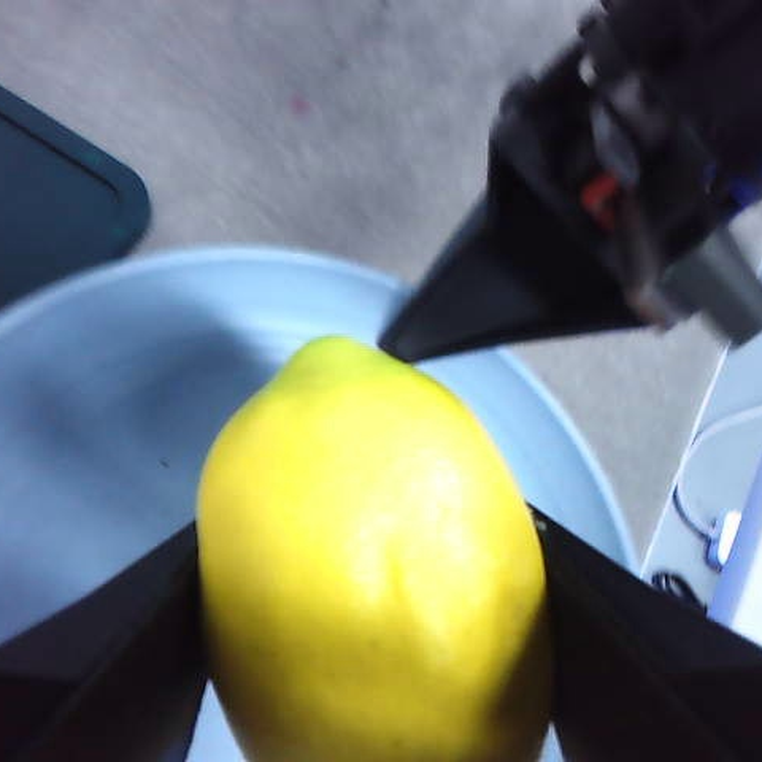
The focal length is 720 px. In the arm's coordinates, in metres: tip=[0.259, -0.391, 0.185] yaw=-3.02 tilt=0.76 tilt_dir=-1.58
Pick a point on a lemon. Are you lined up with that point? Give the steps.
Lemon: pixel (370, 556)
Spot straight below the gripper: (372, 527)
Gap right in the picture ~ -0.005 m
Gap up in the picture ~ -0.013 m
Picture right, in the arm's axes = (cos(yaw), sin(yaw)) = (cos(-3.02), sin(-3.02)) = (-0.993, -0.121)
Picture up, in the arm's axes = (-sin(yaw), cos(yaw)) = (0.121, -0.993)
Move = gap right * picture right + gap up * picture up = -0.005 * (-0.993, -0.121) + (-0.013) * (0.121, -0.993) = (0.003, 0.014) m
Target = tip + move = (0.259, -0.391) + (0.003, 0.014) = (0.262, -0.377) m
Length of the move = sqrt(0.003**2 + 0.014**2) = 0.014 m
Lined up (within 0.02 m)? 0.014 < 0.02, so yes
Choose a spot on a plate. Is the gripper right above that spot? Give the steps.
Plate: pixel (45, 461)
Spot straight below the gripper: (372, 527)
Gap right in the picture ~ -0.094 m
Gap up in the picture ~ 0.041 m
Picture right, in the arm's axes = (cos(yaw), sin(yaw)) = (cos(-3.02), sin(-3.02)) = (-0.993, -0.121)
Picture up, in the arm's axes = (-sin(yaw), cos(yaw)) = (0.121, -0.993)
Move = gap right * picture right + gap up * picture up = -0.094 * (-0.993, -0.121) + 0.041 * (0.121, -0.993) = (0.098, -0.029) m
Target = tip + move = (0.259, -0.391) + (0.098, -0.029) = (0.357, -0.420) m
Length of the move = sqrt(0.098**2 + (-0.029)**2) = 0.102 m
Lined up (within 0.02 m)? 0.102 >= 0.02, so no
